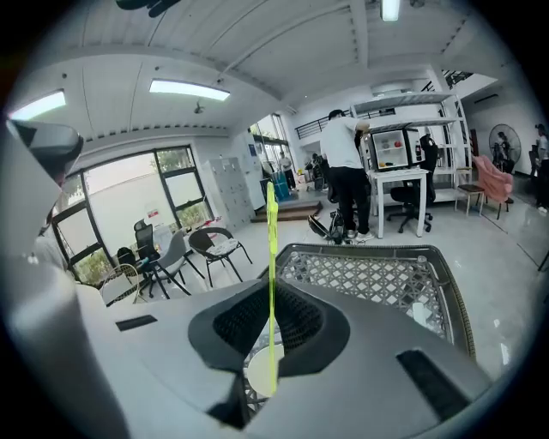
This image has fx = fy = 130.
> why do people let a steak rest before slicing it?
resting lets the juices settle back into the meat so fewer run out when it's cut.
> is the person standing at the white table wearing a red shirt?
no, the shirt is white
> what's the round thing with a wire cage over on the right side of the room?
a large fan
> What depth does the camera see the person near (346, 176) at? [feet] Just the number.
4.2
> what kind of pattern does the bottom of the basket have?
it has a lattice of openings, like a woven grid.
